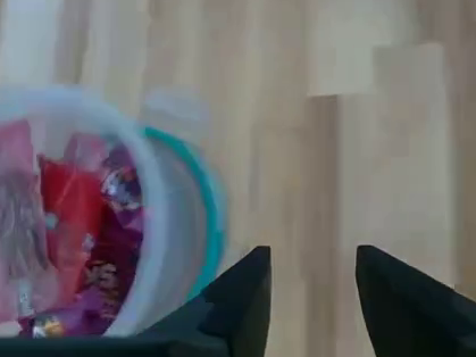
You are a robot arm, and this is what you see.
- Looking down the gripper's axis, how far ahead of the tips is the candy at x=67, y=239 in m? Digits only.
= 0.08
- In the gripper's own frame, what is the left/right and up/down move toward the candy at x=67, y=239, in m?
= left: 0.13 / down: 0.03
